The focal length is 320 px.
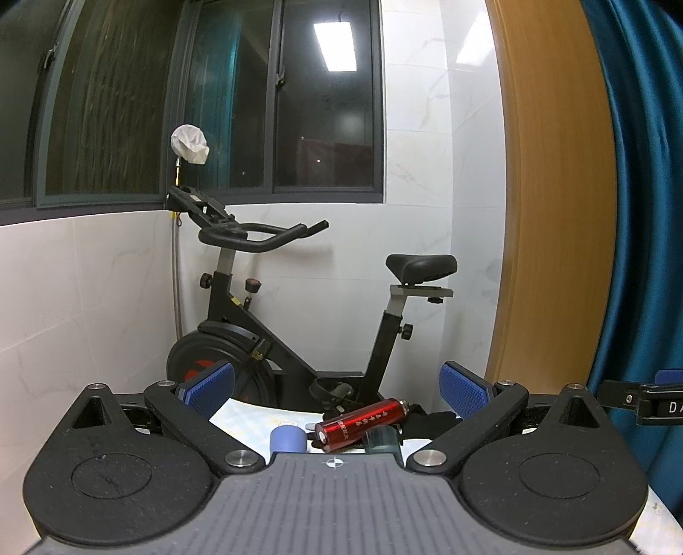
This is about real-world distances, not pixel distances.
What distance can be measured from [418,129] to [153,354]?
1.373 m

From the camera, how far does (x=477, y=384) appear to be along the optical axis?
0.105 meters

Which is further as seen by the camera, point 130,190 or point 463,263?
point 130,190

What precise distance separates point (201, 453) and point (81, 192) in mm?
1350

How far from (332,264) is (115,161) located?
42.93 inches

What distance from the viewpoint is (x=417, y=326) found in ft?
4.184

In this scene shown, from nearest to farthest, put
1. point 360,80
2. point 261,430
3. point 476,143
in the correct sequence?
1. point 261,430
2. point 476,143
3. point 360,80

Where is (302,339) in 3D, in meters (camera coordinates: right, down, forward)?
(-0.143, 0.215, 1.311)

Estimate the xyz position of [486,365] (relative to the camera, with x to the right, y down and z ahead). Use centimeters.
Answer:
(39.3, 20.2, 75.0)

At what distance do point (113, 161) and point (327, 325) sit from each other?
3.967 ft

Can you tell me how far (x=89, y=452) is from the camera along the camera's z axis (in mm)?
47

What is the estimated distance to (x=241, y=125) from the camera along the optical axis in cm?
129.5

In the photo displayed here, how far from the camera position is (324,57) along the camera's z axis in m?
1.162

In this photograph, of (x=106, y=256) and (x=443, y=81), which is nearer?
(x=106, y=256)

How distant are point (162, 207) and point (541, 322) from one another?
1.448 metres

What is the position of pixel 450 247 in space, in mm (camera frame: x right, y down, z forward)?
(449, -160, 1189)

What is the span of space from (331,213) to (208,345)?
0.675 meters

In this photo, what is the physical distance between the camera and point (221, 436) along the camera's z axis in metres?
0.067

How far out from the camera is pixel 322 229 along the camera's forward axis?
1132mm

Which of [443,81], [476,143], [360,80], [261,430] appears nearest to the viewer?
[261,430]

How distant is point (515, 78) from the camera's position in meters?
0.496

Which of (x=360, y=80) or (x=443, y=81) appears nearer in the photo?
(x=443, y=81)

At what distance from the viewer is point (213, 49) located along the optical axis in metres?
1.210
